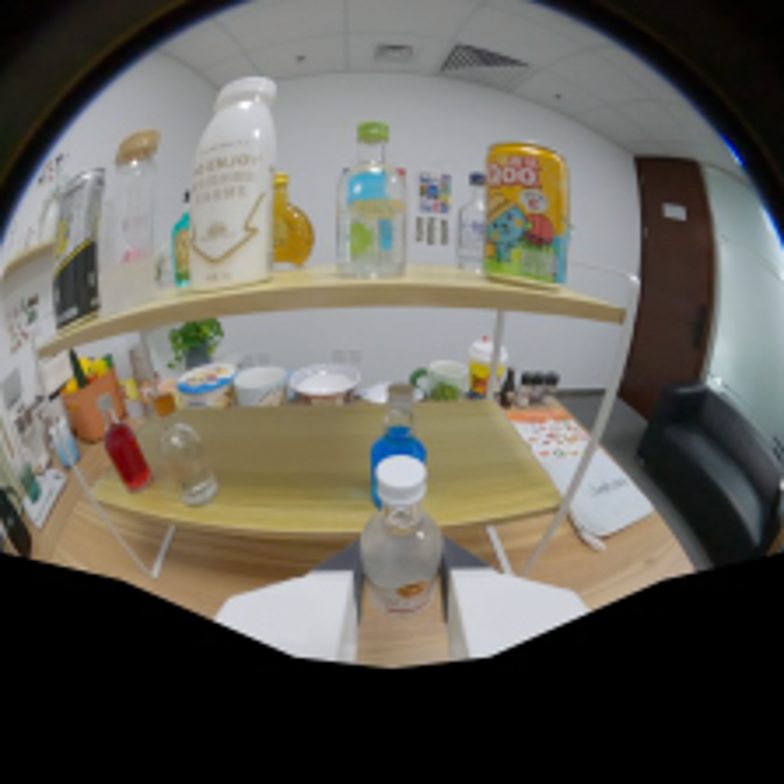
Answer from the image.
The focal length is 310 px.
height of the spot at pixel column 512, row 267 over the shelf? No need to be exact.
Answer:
about 0.18 meters
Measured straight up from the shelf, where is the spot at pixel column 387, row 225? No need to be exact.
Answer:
about 0.20 meters
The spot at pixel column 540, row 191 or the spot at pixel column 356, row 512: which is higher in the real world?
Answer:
the spot at pixel column 540, row 191
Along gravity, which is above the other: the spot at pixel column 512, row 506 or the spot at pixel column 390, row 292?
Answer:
the spot at pixel column 390, row 292
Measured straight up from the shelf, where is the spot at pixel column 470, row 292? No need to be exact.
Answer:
about 0.17 meters
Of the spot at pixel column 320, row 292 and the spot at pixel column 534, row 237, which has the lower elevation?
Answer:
the spot at pixel column 320, row 292
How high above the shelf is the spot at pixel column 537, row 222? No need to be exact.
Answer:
about 0.21 meters
